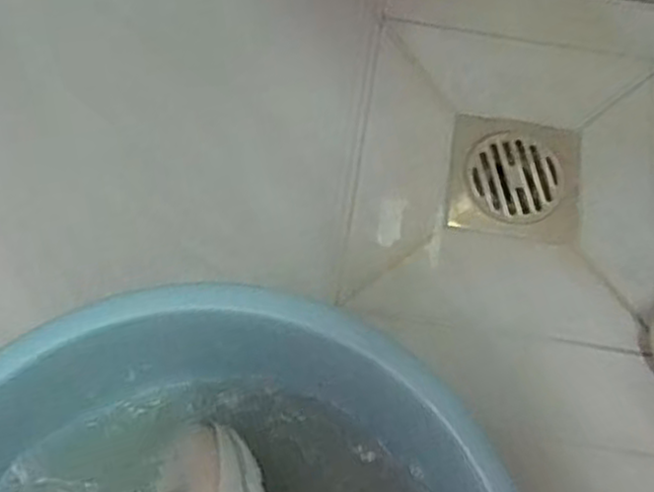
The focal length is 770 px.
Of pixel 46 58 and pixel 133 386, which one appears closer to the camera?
pixel 133 386

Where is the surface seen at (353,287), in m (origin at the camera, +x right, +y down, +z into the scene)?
(0.020, 0.031, 0.571)

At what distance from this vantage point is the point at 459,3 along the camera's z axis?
627 mm

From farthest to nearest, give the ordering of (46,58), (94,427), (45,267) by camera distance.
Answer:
(46,58) → (45,267) → (94,427)

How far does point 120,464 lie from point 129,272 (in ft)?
0.51

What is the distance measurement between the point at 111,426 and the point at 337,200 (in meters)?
0.23

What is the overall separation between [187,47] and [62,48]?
0.10 metres

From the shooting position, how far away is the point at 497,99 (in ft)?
2.03

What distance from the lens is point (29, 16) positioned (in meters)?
0.63

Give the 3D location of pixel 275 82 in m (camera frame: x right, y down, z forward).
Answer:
(-0.042, -0.134, 0.627)

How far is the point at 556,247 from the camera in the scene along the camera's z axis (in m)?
0.58

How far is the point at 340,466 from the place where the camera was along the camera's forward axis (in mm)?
469

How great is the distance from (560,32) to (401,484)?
0.38 metres

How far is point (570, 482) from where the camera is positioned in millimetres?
534

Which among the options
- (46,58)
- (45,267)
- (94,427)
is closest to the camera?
(94,427)

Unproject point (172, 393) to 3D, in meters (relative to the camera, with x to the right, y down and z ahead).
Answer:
(-0.097, 0.093, 0.489)

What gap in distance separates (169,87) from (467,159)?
249 mm

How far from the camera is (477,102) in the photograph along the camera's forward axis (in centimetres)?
61.6

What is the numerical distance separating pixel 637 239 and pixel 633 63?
147mm

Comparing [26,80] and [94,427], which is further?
[26,80]

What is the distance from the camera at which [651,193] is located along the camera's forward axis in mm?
598

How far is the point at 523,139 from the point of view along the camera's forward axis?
0.61 metres
